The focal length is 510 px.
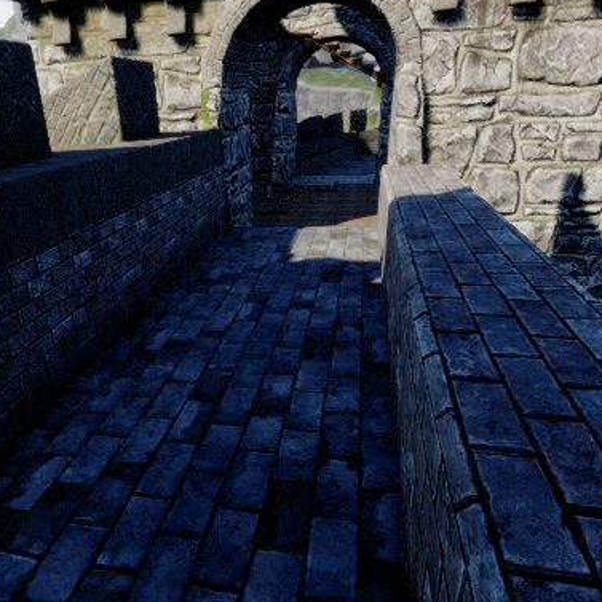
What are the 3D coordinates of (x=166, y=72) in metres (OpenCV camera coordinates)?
(-2.29, -3.78, 8.57)

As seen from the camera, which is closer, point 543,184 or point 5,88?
point 5,88

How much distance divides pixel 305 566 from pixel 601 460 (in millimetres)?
1444

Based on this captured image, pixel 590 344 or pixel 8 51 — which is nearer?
pixel 590 344

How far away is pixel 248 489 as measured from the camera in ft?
9.63

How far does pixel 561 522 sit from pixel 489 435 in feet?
1.29

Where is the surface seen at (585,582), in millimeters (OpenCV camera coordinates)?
(651, 658, 1241)

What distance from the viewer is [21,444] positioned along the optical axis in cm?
328

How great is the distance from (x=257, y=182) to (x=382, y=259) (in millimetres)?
11247

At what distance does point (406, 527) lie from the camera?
8.38 feet

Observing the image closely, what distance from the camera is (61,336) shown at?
13.0ft

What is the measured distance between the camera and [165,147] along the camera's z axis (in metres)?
6.16

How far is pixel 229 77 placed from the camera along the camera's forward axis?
8.90 m

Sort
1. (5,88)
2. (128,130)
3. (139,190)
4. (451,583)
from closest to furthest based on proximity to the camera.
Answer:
(451,583) → (5,88) → (139,190) → (128,130)

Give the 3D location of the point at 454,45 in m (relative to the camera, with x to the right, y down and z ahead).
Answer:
(2.16, -3.70, 8.11)

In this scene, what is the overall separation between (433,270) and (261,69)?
46.9 feet

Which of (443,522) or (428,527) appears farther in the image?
(428,527)

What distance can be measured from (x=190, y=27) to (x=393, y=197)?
4848 millimetres

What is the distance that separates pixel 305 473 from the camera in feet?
10.2

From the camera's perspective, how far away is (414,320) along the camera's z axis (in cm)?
280

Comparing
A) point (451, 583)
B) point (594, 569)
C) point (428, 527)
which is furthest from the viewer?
point (428, 527)

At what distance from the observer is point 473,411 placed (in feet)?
6.27

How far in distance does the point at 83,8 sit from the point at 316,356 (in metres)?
7.48
